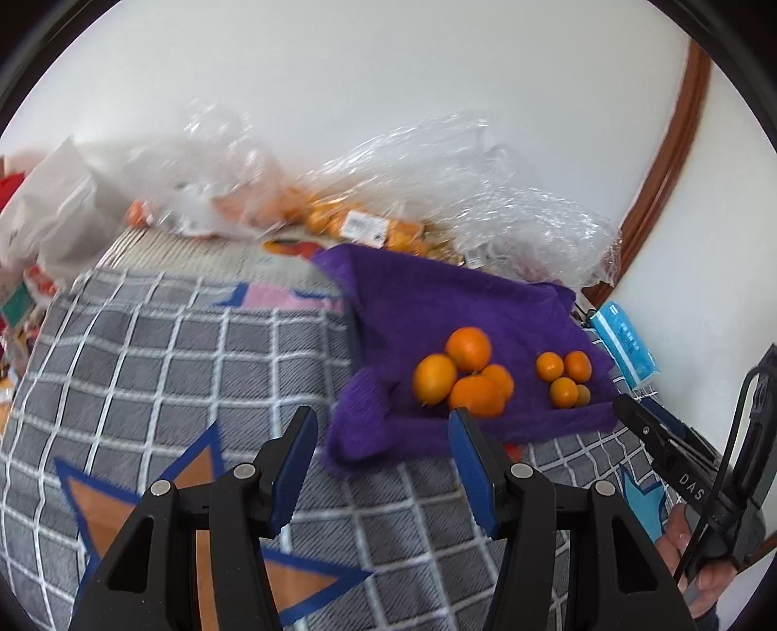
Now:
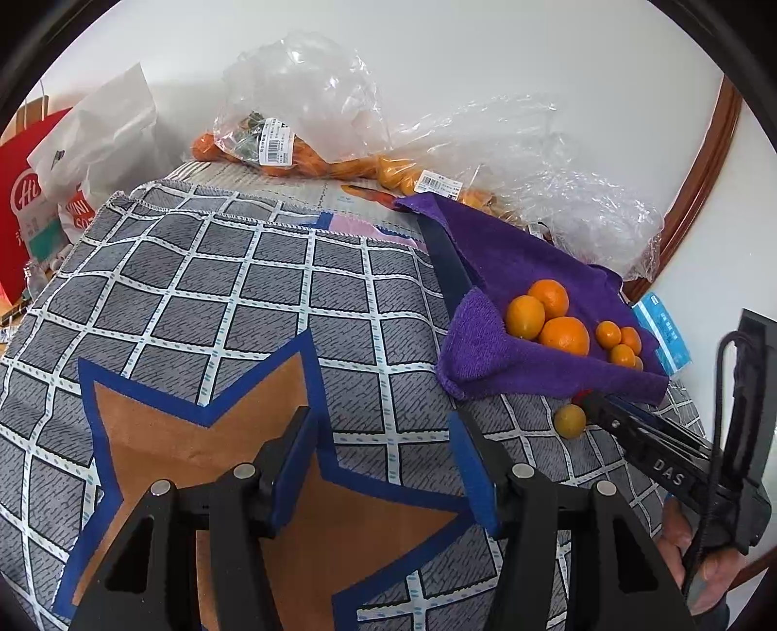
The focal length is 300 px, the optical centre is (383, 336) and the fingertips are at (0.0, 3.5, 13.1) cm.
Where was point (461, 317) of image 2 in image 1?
[344, 404]
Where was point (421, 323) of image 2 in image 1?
[317, 404]
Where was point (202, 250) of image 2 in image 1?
[133, 344]
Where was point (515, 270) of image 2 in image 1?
[444, 310]
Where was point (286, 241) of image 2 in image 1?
[202, 327]
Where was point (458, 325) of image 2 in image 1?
[341, 413]
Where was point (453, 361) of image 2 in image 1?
[339, 447]
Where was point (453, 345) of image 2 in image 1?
[337, 432]
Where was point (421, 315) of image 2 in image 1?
[318, 394]
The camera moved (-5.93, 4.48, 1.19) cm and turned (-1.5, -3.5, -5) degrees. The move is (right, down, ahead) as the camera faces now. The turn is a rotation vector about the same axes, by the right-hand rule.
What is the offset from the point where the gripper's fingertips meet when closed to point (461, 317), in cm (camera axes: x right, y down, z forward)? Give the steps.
Same point in image 1: (344, 404)
Lens distortion: small
Corrected for the turn = (344, 404) rotated by (1.5, 3.5, 5) degrees = (357, 393)
Disparity in x = 357 - 461 = -104 px
Pixels from centre = 357 - 383 = -26 px
Depth = (focal length · move right - pixels from centre · move ahead) / disparity = (300 · (-5.93) - (-26) · 1.19) / (-104) = (-1779 - (-30.94)) / (-104) = -1748.06 / (-104) = 16.8 cm
Right of the camera = (x - centre x) · depth / focal length = (461 - 383) · 16.8 / 300 = 4.4 cm
Down from the camera = (y - centre y) · depth / focal length = (317 - 336) · 16.8 / 300 = -1.1 cm
Offset = (right, down, depth) - fingertips = (4.4, -1.1, 16.8) - (0.0, 3.5, 13.1) = (4.4, -4.6, 3.7) cm
Between the fingers? no
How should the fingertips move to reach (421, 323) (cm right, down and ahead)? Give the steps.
Same point in image 1: (317, 404)
Lens distortion: small
Corrected for the turn = (317, 404) rotated by (1.5, 3.5, 5) degrees = (331, 390)
Disparity in x = 331 - 421 = -90 px
Pixels from centre = 331 - 383 = -52 px
Depth = (focal length · move right - pixels from centre · move ahead) / disparity = (300 · (-5.93) - (-52) · 1.19) / (-90) = (-1779 - (-61.88)) / (-90) = -1717.12 / (-90) = 19.1 cm
Right of the camera = (x - centre x) · depth / focal length = (421 - 383) · 19.1 / 300 = 2.4 cm
Down from the camera = (y - centre y) · depth / focal length = (323 - 336) · 19.1 / 300 = -0.8 cm
Offset = (right, down, depth) - fingertips = (2.4, -0.8, 19.1) - (0.0, 3.5, 13.1) = (2.4, -4.3, 6.0) cm
Between the fingers? no
